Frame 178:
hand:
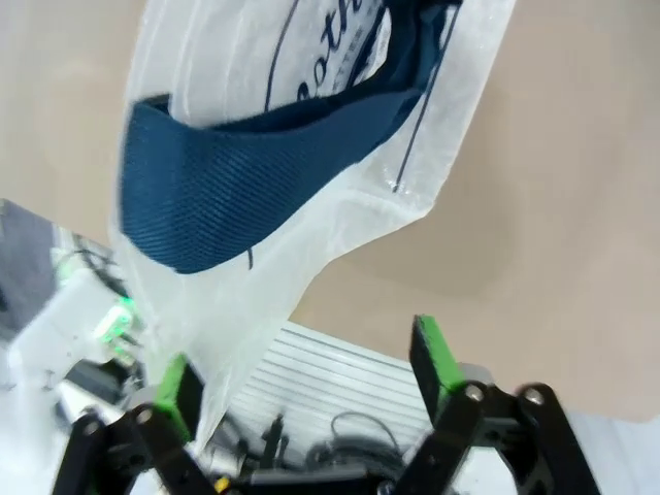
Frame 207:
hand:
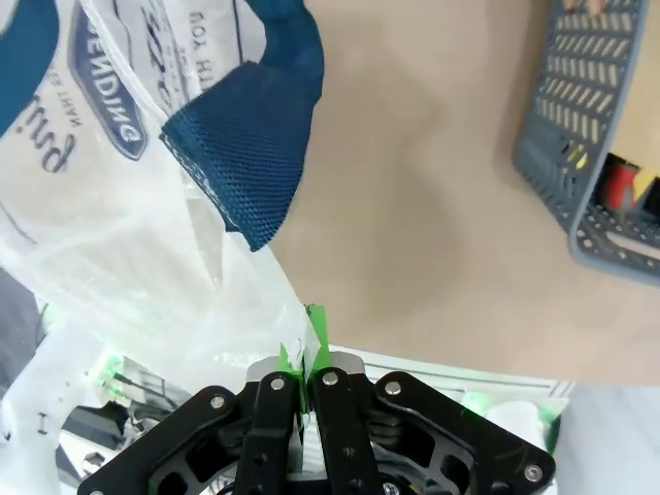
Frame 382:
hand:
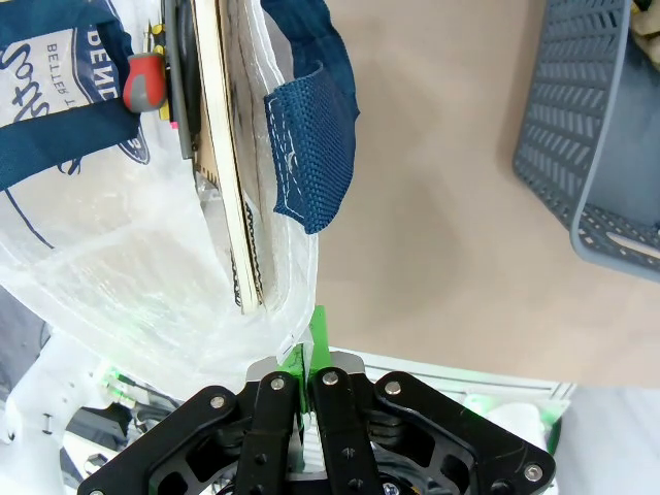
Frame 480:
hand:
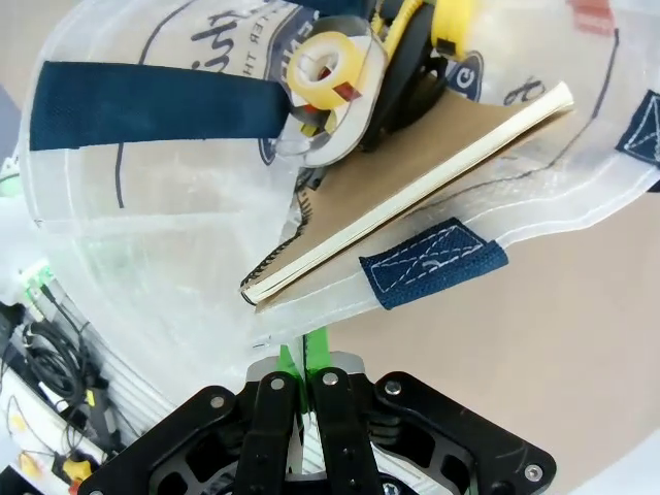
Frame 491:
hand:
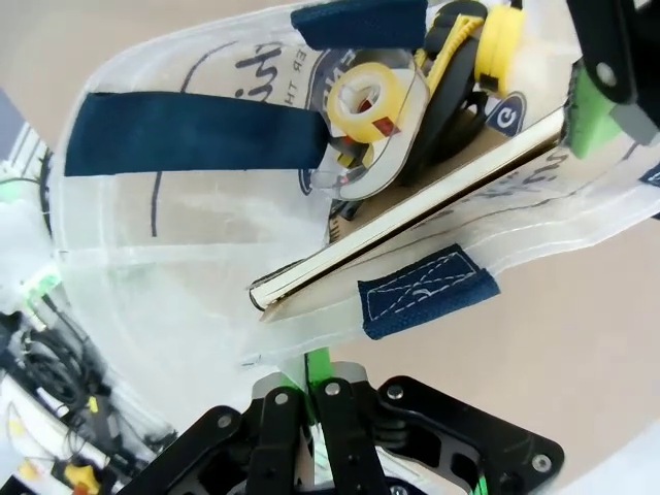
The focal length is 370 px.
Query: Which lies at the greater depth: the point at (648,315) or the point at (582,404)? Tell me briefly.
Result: The point at (582,404) is more distant.
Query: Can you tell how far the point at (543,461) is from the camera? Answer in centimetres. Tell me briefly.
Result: I'd say 6.5 cm.
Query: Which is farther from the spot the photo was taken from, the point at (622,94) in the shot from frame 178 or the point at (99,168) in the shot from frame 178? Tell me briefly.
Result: The point at (99,168) in the shot from frame 178, by depth.
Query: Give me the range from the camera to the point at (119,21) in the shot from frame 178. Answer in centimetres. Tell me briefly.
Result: About 29.8 cm from the camera.
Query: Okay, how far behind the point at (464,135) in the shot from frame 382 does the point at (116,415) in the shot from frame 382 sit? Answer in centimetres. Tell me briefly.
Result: Approximately 40.2 cm.
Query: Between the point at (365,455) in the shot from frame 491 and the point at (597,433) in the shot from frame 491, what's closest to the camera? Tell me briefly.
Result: Should be the point at (365,455) in the shot from frame 491.
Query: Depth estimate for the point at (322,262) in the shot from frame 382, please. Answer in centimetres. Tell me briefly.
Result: The depth is 36.1 cm.
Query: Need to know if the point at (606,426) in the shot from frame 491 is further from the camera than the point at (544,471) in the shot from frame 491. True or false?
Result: True.
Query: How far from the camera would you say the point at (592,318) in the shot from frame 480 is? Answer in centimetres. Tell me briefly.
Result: 36.7 cm from the camera.
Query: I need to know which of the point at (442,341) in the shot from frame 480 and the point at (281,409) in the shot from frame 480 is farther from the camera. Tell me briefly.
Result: The point at (442,341) in the shot from frame 480 is further.
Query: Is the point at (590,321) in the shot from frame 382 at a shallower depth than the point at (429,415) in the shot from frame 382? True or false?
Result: False.
